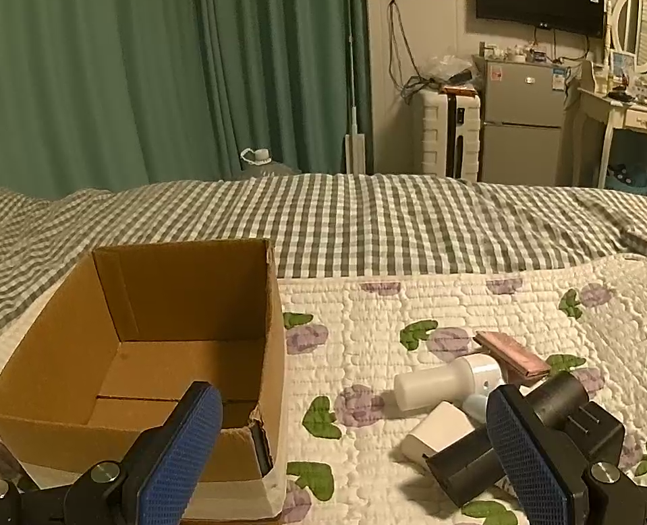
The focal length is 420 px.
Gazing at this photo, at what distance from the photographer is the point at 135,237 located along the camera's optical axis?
0.55 metres

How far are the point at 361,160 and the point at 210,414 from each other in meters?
2.30

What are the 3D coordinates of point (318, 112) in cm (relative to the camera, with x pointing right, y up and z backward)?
(-3.8, 83.6, -222.0)

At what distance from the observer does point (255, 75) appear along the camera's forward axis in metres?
2.14

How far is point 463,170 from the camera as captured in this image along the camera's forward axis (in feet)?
5.97

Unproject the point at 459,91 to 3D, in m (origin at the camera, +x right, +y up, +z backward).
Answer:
(0.583, 0.756, -1.647)

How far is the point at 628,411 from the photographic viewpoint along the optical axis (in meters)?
0.28

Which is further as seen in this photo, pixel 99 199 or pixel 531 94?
pixel 531 94

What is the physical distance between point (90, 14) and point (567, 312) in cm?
162.8

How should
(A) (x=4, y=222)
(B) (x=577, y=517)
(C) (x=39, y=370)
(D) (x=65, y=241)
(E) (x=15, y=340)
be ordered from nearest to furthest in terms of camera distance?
(B) (x=577, y=517) → (C) (x=39, y=370) → (E) (x=15, y=340) → (D) (x=65, y=241) → (A) (x=4, y=222)

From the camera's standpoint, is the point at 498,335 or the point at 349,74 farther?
the point at 349,74

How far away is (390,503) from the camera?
0.815ft

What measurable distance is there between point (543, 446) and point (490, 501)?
221 millimetres

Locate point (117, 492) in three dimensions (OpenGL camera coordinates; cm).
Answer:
(-4.3, -4.6, -6.8)

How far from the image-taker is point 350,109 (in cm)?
220.1

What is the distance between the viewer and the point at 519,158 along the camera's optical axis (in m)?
1.77

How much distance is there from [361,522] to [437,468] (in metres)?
0.06

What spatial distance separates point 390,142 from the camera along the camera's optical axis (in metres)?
2.22

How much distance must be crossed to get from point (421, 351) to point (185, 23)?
2.12 m

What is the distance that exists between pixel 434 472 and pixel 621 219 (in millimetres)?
497

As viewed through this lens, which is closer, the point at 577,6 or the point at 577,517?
the point at 577,517

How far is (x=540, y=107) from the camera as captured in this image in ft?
5.37

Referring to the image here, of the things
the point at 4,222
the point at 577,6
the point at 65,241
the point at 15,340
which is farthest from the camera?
the point at 577,6
